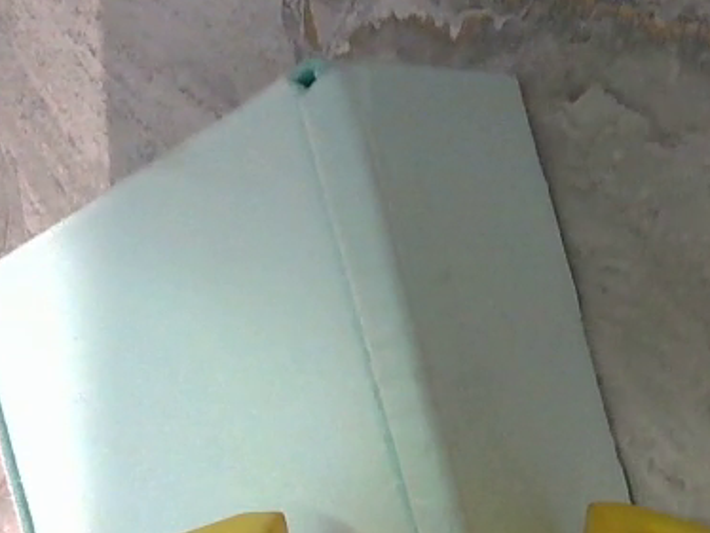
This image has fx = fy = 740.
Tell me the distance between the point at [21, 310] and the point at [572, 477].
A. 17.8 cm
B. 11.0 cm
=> B
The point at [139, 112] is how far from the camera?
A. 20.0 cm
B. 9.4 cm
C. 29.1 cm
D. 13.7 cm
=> A
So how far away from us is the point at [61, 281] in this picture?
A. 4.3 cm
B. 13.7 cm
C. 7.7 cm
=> B
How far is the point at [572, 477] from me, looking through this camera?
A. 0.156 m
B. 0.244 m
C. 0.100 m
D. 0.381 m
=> C
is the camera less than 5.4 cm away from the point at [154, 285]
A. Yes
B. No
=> B
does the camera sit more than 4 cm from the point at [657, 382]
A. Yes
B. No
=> A
